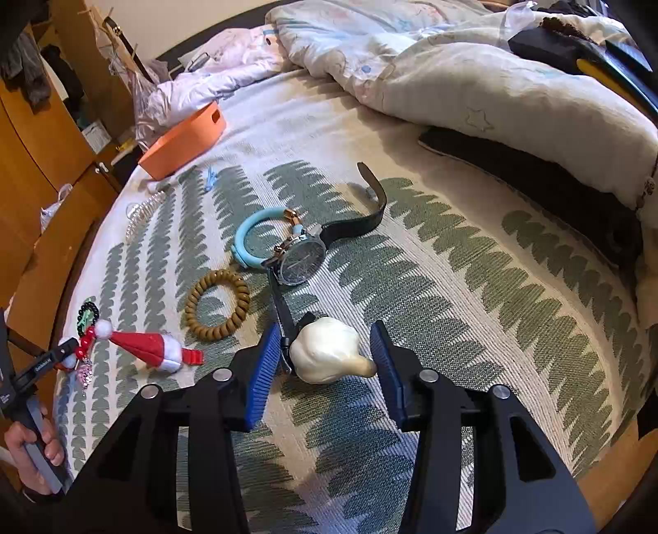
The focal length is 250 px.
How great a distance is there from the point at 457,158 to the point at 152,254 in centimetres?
37.8

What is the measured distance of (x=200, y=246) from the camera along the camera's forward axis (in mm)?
220

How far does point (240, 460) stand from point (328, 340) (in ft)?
0.34

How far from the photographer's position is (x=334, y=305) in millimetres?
156

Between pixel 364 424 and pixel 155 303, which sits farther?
pixel 155 303

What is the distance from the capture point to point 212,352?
161 millimetres

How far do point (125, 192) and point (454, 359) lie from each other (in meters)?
0.72

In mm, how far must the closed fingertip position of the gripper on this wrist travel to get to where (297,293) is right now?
48

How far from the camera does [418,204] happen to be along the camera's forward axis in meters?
0.19

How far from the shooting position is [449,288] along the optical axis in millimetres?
138

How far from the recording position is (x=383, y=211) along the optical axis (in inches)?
7.34

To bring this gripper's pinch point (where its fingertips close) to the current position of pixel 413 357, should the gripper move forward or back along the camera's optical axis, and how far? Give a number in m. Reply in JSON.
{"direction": "back", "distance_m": 0.044}

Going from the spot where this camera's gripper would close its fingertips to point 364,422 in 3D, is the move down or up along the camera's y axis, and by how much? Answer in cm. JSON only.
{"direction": "down", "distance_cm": 4.5}

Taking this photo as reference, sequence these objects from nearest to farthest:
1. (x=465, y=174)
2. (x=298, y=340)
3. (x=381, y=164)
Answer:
(x=298, y=340)
(x=465, y=174)
(x=381, y=164)

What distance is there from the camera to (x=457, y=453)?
0.04 m

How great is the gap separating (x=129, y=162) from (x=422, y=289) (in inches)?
70.26

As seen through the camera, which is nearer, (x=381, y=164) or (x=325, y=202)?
(x=325, y=202)

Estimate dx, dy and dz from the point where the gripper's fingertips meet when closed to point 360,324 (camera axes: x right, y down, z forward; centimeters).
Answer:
(1.9, -0.2, 1.3)

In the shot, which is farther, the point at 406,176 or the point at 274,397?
the point at 406,176

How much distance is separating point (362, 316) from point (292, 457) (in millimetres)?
94

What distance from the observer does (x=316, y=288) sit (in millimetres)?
168

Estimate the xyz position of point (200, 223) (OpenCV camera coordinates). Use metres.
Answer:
(-0.134, -0.044, 0.248)

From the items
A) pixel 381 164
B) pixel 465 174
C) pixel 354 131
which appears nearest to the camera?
pixel 465 174

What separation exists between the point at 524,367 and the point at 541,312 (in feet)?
0.13

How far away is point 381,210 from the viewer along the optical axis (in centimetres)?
18.4

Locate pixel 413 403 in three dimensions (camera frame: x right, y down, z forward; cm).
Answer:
(2.7, 4.2, 6.5)

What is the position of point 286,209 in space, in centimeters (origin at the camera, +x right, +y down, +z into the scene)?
(-3.2, -4.6, 20.9)
